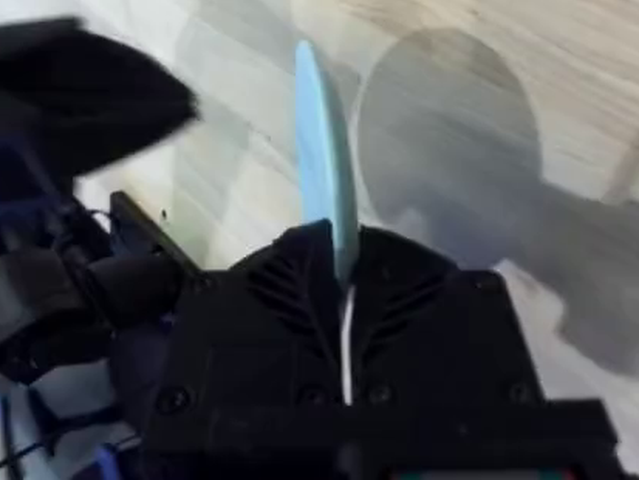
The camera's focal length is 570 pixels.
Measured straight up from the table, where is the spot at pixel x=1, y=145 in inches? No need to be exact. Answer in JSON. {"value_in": 6}
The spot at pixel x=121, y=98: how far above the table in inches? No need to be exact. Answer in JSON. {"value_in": 5}
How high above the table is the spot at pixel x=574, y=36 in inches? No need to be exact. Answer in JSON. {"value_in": 0}
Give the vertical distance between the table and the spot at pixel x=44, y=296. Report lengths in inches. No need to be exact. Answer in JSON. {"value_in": 4}
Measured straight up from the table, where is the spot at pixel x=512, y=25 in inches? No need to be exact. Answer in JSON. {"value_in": 0}
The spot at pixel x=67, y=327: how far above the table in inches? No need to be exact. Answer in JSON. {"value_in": 4}
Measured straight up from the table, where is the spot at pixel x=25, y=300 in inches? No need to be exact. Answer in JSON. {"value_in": 5}
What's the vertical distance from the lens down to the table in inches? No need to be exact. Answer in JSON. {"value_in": 8}
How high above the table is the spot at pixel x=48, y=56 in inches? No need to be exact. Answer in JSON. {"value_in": 5}
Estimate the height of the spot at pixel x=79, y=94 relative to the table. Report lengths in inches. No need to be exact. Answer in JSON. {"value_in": 5}
